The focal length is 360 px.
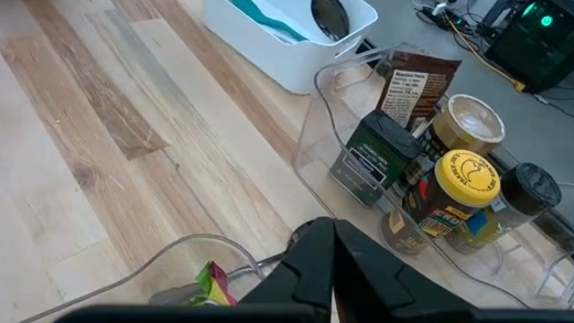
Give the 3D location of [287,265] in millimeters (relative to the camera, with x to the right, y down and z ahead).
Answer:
(0, 21, 72)

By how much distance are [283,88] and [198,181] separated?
0.564 feet

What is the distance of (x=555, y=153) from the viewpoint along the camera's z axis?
204.9 cm

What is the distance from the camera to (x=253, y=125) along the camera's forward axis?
0.40 metres

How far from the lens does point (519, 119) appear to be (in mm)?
2146

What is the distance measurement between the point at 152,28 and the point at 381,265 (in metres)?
0.46

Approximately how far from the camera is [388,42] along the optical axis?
2.26 m

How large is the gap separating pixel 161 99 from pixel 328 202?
8.08 inches

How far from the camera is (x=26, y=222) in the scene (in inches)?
10.82

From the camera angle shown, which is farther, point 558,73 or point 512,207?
point 558,73

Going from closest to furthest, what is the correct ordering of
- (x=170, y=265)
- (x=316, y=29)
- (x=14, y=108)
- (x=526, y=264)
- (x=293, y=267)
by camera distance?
(x=293, y=267) < (x=170, y=265) < (x=14, y=108) < (x=526, y=264) < (x=316, y=29)

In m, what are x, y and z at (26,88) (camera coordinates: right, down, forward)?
(-0.245, -0.068, 0.348)

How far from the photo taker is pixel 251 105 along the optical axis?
1.359 feet

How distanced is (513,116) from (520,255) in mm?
2135

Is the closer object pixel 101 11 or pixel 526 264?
pixel 526 264

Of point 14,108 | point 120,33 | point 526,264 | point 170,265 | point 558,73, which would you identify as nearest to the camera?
point 170,265

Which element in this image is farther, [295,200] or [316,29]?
[316,29]

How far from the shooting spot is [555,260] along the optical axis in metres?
0.40

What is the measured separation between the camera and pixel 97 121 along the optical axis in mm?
347

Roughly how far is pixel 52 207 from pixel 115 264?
7.0cm

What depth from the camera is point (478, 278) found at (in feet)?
1.16

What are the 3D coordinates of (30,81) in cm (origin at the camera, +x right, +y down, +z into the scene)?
(-24.7, -7.7, 35.5)

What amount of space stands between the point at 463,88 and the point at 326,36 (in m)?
1.99
